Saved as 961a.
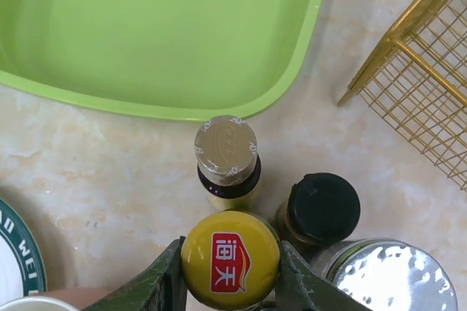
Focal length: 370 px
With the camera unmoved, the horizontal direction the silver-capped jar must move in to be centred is left.
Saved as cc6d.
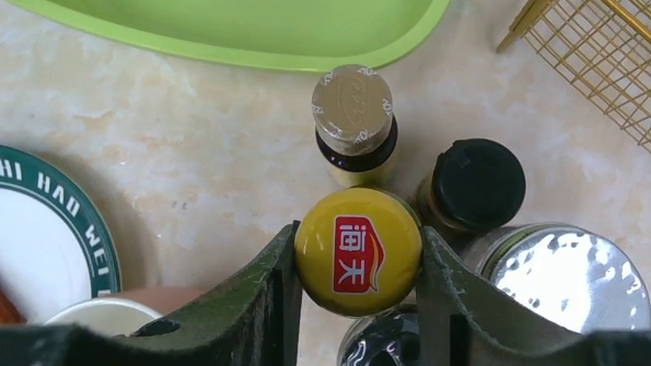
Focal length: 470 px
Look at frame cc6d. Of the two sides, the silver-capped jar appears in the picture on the right.
